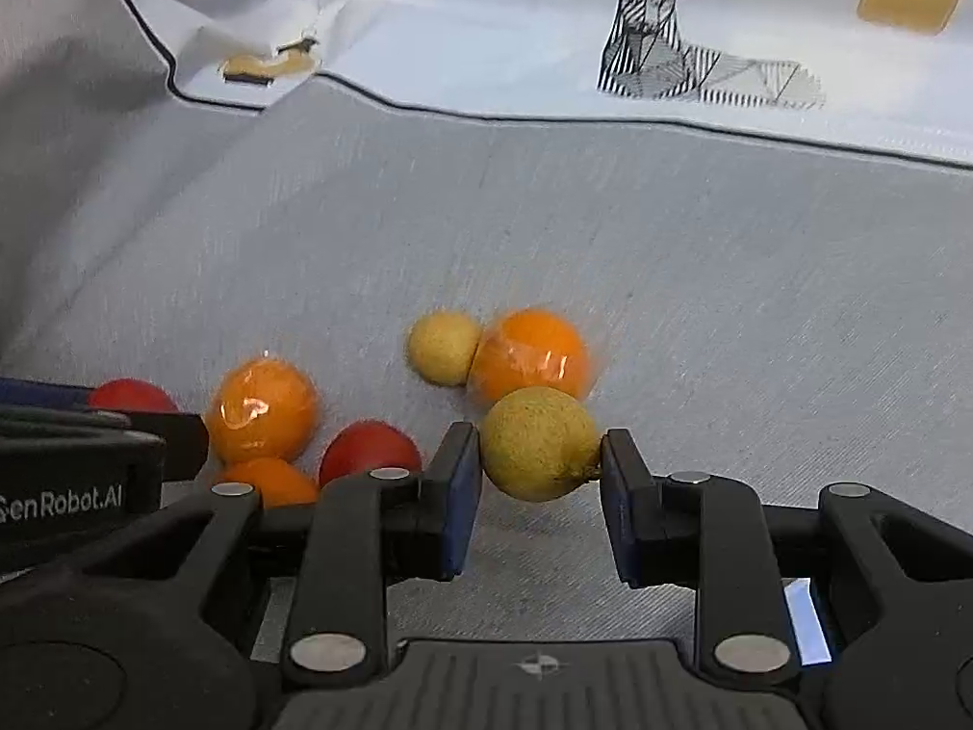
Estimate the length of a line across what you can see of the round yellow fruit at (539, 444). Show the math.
True span: about 2.3 cm
Endpoints: (539, 387), (539, 501)
Span in the image = 501 - 387 = 114 px
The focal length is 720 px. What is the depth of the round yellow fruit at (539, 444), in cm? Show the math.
Distance = focal length * true span / span in the image = 720 * 2.3 / 114 = 14.5 cm
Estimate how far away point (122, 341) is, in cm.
26.1
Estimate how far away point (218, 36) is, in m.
0.375
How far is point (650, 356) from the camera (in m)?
0.261
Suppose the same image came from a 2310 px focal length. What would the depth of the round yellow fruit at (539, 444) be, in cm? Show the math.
Distance = focal length * true span / span in the image = 2310 * 2.3 / 114 = 46.6 cm
